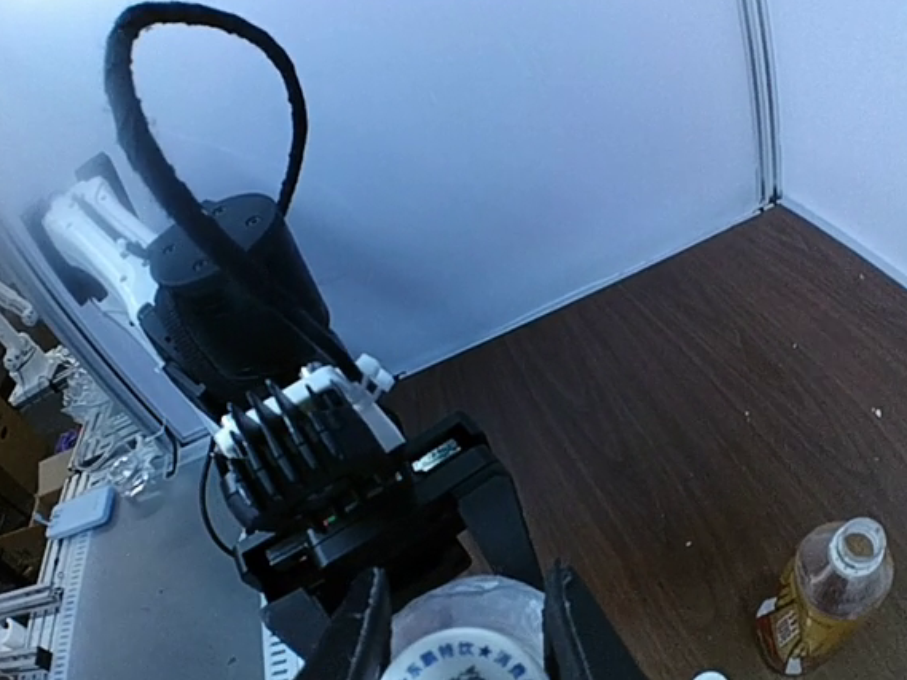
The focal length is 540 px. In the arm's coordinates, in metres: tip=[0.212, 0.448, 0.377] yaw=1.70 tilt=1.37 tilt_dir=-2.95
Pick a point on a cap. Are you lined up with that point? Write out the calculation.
Cap: pixel (479, 660)
Where the gripper would land, going straight down: below the image
Gap right in the image ≈ 0.003 m
Gap up in the image ≈ -0.015 m (measured in the arm's xy plane; from this camera angle, the point appears above the landing spot)
Image right, in the arm's axes = (cos(yaw), sin(yaw)) = (cos(1.70), sin(1.70)) = (-0.129, 0.992)
Image up, in the arm's axes = (-sin(yaw), cos(yaw)) = (-0.992, -0.129)
Move = gap right · image right + gap up · image up = 0.003 · (-0.129, 0.992) + (-0.015) · (-0.992, -0.129) = (0.014, 0.005) m
New position = tip + move = (0.212, 0.448) + (0.014, 0.005) = (0.226, 0.453) m
Length of the move = √(0.014² + 0.005²) = 0.015 m
Lined up (within 0.02 m)? 0.015 < 0.02, so yes
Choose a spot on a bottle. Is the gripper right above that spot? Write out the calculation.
Bottle: pixel (837, 580)
Where the gripper would land, going straight down: below the image
Gap right in the image ≈ 0.143 m
Gap up in the image ≈ 0.045 m
Image right, in the arm's axes = (cos(yaw), sin(yaw)) = (cos(1.70), sin(1.70)) = (-0.129, 0.992)
Image up, in the arm's axes = (-sin(yaw), cos(yaw)) = (-0.992, -0.129)
Move = gap right · image right + gap up · image up = 0.143 · (-0.129, 0.992) + 0.045 · (-0.992, -0.129) = (-0.063, 0.136) m
New position = tip + move = (0.212, 0.448) + (-0.063, 0.136) = (0.149, 0.584) m
Length of the move = √((-0.063)² + 0.136²) = 0.150 m
Lined up (within 0.02 m)? 0.150 ≥ 0.02, so no
